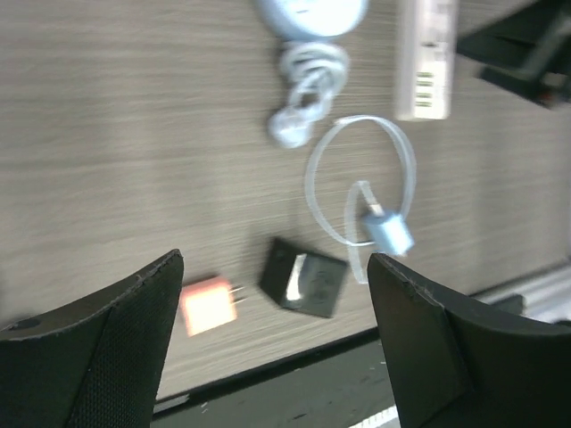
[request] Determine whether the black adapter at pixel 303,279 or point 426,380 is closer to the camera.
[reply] point 426,380
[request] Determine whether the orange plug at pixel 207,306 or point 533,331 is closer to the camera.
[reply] point 533,331
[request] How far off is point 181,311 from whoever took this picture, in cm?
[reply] about 32.9cm
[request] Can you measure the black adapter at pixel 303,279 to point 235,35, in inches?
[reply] about 9.1in
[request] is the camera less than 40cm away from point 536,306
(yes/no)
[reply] no
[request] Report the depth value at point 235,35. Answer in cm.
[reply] about 31.7cm
